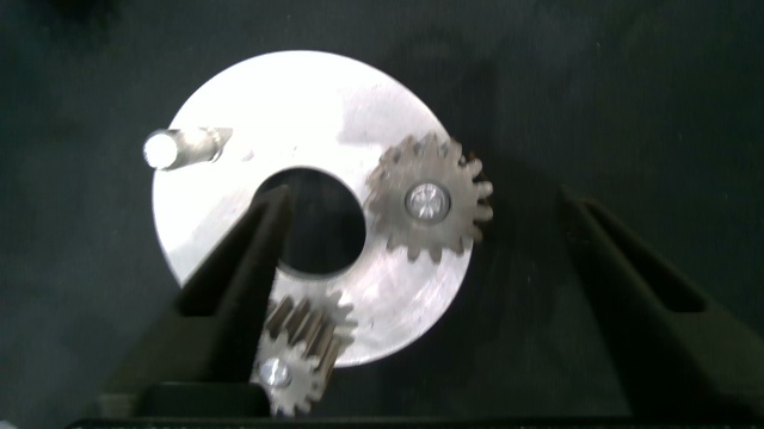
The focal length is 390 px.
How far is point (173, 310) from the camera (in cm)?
7.8
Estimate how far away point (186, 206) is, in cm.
16.6
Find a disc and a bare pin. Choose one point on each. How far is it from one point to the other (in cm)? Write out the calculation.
Disc: at (215, 221), depth ≈ 16.7 cm
Bare pin: at (179, 145), depth ≈ 13.3 cm
Difference in the image plane ≈ 2.7 cm
Depth difference = 16.7 − 13.3 = 3.4 cm
Straight-line distance = √(difference in the image plane² + depth difference²) = √(2.7² + 3.4²) = 4.3 cm
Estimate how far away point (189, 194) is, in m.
0.17
